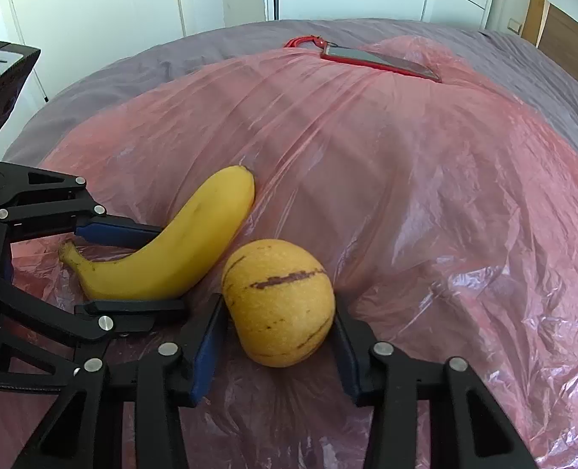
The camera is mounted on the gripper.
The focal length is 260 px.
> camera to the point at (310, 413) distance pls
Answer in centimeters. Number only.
9.0
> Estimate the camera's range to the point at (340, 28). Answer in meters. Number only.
0.353
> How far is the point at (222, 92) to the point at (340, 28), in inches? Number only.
12.8
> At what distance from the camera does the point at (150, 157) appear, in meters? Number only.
0.162
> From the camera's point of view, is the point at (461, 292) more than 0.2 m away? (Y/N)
N
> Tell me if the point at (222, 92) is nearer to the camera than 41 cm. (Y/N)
Y
